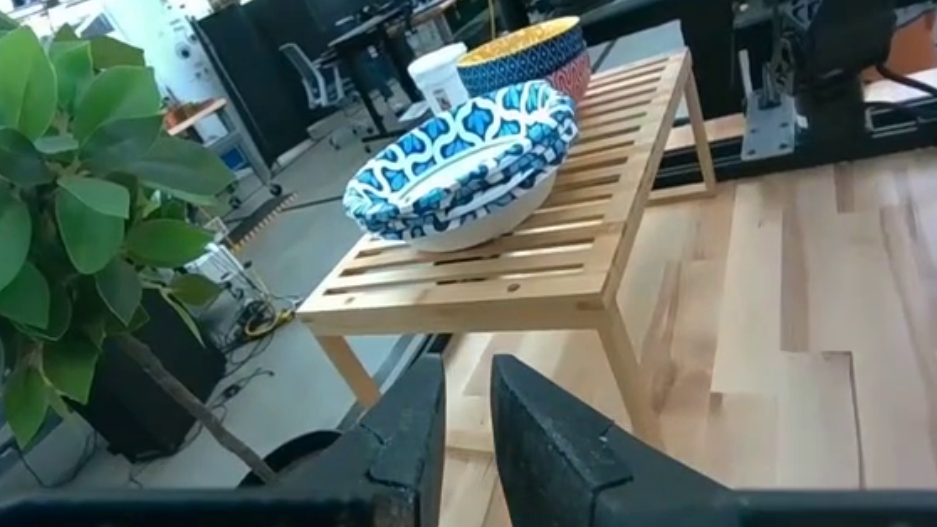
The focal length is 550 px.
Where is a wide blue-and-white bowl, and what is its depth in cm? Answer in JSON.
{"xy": [492, 135], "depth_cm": 46.2}
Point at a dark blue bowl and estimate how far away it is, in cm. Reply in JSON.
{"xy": [534, 51], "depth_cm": 45.6}
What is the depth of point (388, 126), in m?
5.096
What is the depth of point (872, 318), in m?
0.400
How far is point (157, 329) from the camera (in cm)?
246.5
